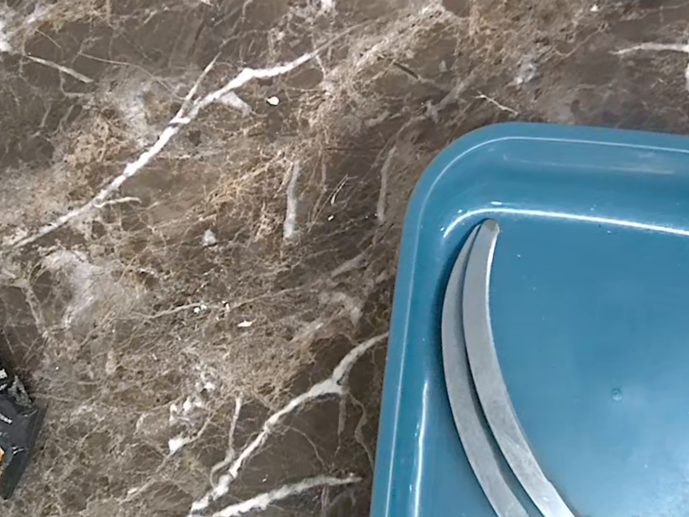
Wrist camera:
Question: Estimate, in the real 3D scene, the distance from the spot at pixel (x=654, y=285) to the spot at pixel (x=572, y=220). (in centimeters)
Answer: ~5.3 centimetres

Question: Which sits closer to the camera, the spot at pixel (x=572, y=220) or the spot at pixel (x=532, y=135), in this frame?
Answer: It's the spot at pixel (x=532, y=135).

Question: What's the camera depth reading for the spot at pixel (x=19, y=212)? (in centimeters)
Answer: The spot at pixel (x=19, y=212) sits about 33.8 centimetres away.

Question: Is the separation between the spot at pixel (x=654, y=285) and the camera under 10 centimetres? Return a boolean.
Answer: false

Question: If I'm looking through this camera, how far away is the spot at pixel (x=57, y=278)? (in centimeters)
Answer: Around 33.5 centimetres.

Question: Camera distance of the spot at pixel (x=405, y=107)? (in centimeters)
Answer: It's about 33.9 centimetres away.

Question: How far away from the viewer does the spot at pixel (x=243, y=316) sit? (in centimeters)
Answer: I'd say 33.2 centimetres.

